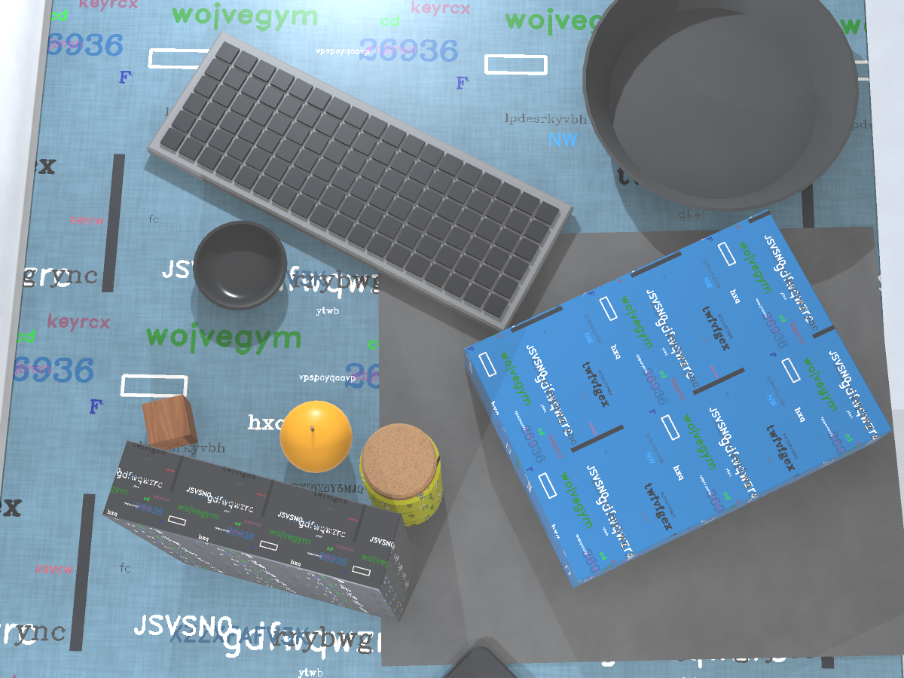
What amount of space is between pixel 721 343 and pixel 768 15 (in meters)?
0.332

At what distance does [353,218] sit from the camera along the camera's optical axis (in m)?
1.258

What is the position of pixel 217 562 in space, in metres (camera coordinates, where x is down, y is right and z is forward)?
(0.165, -0.174, 1.071)

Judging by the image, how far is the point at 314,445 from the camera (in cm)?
117.0

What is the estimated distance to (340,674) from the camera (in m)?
1.175

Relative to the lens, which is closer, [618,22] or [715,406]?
[715,406]

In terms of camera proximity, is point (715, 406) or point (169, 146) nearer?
point (715, 406)

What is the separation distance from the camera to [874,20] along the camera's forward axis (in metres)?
2.189

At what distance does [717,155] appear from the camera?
4.218ft

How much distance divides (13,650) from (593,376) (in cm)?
52.3

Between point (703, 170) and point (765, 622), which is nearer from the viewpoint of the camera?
point (765, 622)

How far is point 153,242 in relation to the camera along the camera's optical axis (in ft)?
4.177

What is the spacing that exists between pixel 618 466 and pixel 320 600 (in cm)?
26.8

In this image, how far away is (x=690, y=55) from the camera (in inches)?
51.61

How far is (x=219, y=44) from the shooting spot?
1305 millimetres

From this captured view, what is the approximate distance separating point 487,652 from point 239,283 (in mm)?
379

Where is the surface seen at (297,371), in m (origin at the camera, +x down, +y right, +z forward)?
(0.027, -0.133, 1.242)
